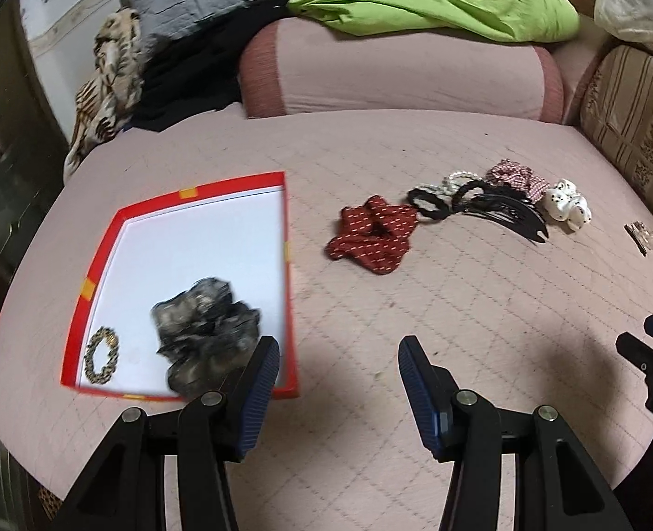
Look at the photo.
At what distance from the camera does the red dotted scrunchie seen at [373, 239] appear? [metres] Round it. 0.27 m
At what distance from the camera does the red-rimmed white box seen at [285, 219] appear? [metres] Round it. 0.29 m
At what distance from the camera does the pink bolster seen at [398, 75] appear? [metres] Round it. 0.48 m
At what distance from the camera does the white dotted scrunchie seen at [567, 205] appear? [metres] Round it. 0.26 m
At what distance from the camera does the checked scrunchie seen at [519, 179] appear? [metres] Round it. 0.31 m
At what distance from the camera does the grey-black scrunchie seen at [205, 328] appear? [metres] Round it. 0.20 m
